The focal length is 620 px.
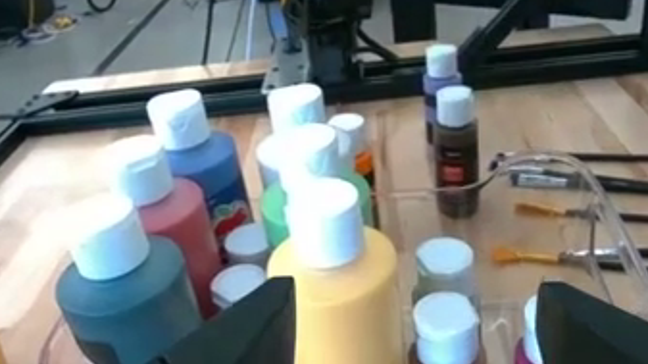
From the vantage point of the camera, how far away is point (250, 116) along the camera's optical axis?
0.71m

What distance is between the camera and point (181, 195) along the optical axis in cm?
29.1

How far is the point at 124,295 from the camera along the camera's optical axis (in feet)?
0.76

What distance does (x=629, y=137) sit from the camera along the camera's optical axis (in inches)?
21.89

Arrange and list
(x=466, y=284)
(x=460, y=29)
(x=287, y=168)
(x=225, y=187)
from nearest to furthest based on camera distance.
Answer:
(x=287, y=168)
(x=466, y=284)
(x=225, y=187)
(x=460, y=29)

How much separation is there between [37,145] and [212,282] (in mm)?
502

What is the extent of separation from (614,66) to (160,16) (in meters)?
3.93

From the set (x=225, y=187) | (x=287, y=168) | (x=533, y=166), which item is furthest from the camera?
(x=533, y=166)

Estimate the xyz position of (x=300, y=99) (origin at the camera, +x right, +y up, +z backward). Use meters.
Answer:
(-0.011, 0.040, -0.303)

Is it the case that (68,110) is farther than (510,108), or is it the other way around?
(68,110)

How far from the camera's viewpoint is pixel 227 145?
33.4cm

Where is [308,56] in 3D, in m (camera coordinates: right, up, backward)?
(-0.016, 0.136, -0.687)

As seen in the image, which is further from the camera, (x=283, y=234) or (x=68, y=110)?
(x=68, y=110)

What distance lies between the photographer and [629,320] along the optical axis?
0.08m

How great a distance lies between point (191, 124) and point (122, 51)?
372.1 cm

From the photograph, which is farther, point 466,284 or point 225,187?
point 225,187

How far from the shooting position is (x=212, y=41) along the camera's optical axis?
12.172ft

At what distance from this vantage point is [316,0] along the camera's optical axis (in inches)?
25.26

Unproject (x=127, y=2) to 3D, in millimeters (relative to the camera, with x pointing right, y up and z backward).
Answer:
(-1403, 1284, -4589)

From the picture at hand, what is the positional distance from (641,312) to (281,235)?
23.9 cm

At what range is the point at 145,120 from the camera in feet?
2.37

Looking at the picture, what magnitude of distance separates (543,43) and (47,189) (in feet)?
1.87

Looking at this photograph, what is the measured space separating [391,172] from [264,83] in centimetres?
24.9
